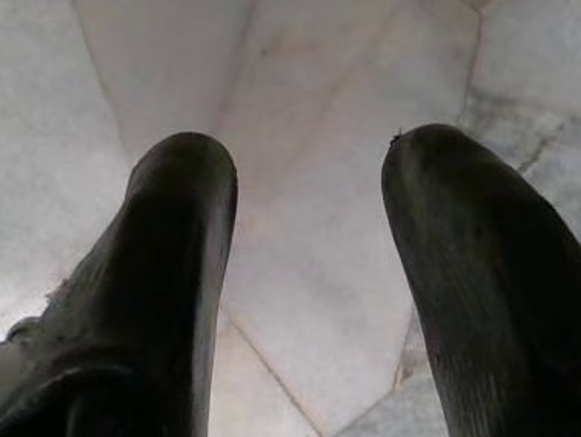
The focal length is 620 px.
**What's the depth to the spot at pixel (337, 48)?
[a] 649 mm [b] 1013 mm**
[a]

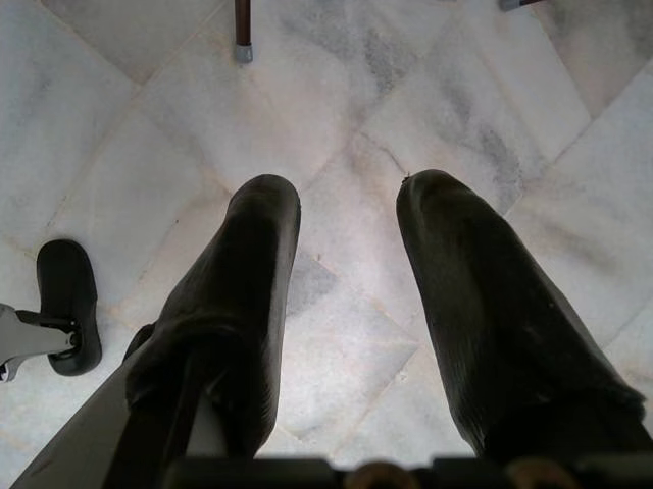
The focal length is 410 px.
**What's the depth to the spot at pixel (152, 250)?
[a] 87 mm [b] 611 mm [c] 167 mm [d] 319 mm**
[b]

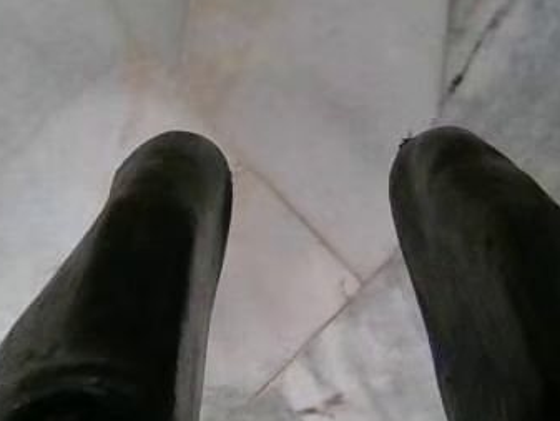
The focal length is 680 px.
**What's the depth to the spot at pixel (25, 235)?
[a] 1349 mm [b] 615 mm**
[b]

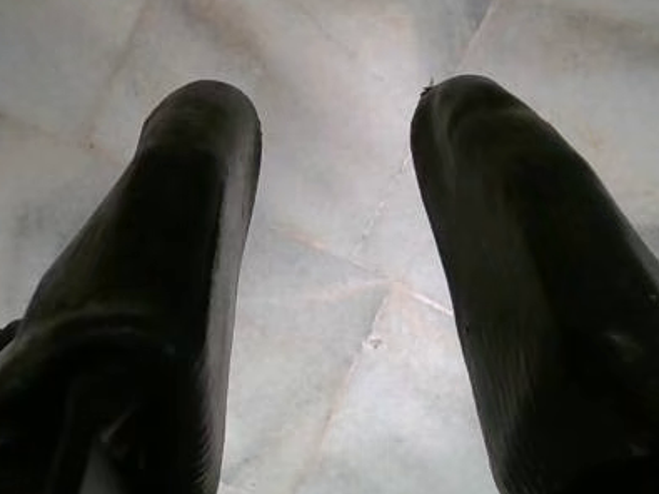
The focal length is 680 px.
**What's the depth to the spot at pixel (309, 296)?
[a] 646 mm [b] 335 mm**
[a]

